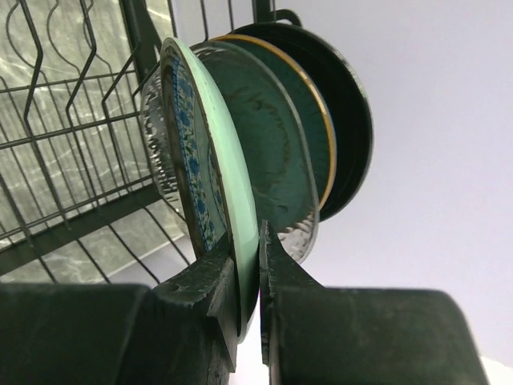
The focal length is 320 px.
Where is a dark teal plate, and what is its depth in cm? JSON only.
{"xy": [260, 106], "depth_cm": 17.4}
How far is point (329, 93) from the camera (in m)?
0.192
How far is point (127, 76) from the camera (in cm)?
38.7
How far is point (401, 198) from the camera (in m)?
0.334
